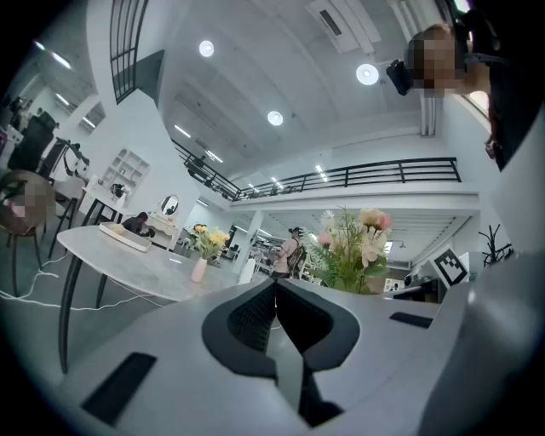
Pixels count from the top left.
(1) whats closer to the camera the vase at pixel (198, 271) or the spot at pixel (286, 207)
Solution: The vase at pixel (198, 271), I think.
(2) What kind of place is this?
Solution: A large indoor space with an upper level
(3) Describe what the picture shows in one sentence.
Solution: A wide fisheye view past black gripper jaws shows flowers, a pale table with a small vase, people, and a railed balcony in a bright, high-ceilinged room.
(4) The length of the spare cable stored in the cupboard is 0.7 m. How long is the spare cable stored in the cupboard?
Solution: The spare cable is 0.7 m long.
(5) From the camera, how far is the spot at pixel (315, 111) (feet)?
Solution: Approximately 11.1 ft.
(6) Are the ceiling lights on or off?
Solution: The ceiling lights are on.
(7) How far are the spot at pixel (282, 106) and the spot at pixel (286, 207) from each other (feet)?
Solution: ~11.5 ft
